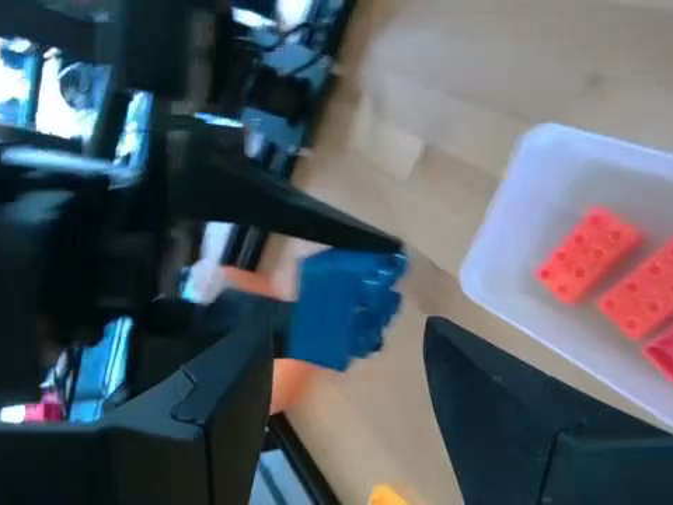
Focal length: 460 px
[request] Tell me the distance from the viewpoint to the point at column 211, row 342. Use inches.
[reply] approximately 6.4 inches
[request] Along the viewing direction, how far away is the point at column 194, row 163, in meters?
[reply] approximately 0.145 meters
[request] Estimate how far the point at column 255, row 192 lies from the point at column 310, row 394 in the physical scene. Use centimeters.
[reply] approximately 46.1 centimeters
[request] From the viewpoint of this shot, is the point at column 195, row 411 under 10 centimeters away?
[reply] yes
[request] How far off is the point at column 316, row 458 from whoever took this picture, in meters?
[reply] approximately 0.551 meters
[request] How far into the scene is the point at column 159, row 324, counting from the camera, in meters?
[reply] approximately 0.169 meters
